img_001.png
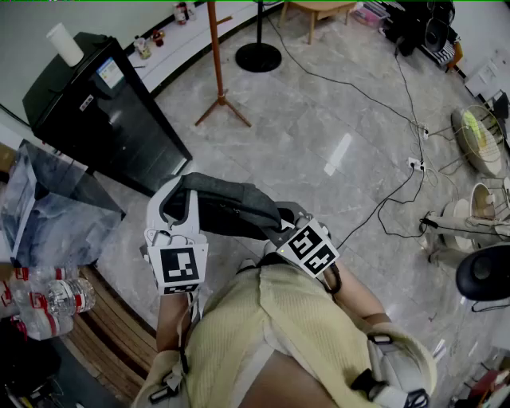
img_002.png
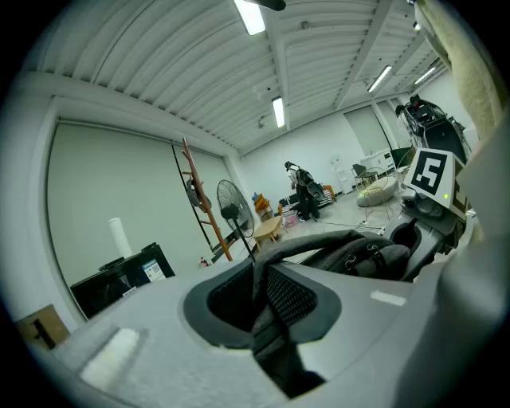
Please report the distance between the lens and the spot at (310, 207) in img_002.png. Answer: Around 2.87 m.
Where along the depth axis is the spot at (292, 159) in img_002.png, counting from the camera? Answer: 3.83 m from the camera.
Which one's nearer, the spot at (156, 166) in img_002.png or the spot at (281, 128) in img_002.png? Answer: the spot at (156, 166) in img_002.png
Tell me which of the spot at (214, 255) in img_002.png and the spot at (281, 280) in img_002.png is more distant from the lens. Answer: The spot at (214, 255) in img_002.png is deeper.
